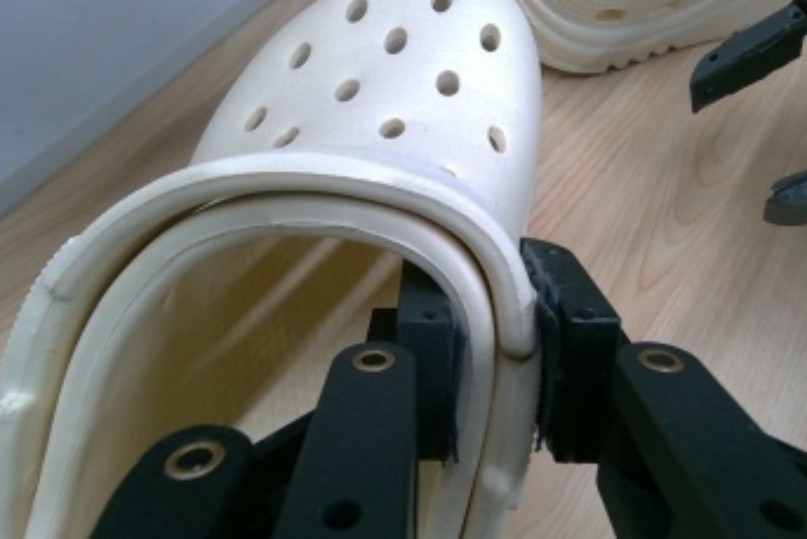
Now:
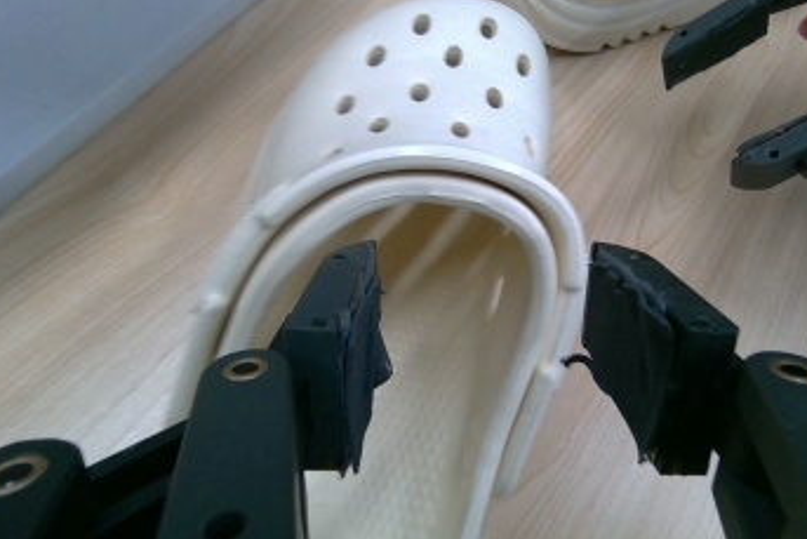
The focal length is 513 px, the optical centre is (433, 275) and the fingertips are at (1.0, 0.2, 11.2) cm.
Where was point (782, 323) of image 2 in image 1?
[791, 364]
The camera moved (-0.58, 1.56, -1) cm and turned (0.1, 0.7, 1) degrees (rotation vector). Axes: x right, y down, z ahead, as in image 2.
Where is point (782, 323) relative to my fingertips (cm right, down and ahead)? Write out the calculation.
Same point in image 1: (791, 364)
Lens distortion: small
Corrected for the turn = (791, 364) rotated by (-0.1, -0.7, -1) degrees = (783, 358)
Parallax in y = 358 - 323 = 35 px
Pixels from centre = 358 - 275 = 83 px
Depth = (focal length × move down - pixels from centre × move ahead) / parallax = (513 × 1.56 - 83 × (-1)) / 35 = (800.28 - (-83)) / 35 = 883.28 / 35 = 25.2 cm
Right of the camera ≈ 17.4 cm
Down from the camera ≈ 2.4 cm
Offset = (right, down, depth) - fingertips = (17.4, 2.4, 25.2) - (1.0, 0.2, 11.2) = (16.4, 2.2, 14.0) cm
Would the fingertips close on that exact spot? no
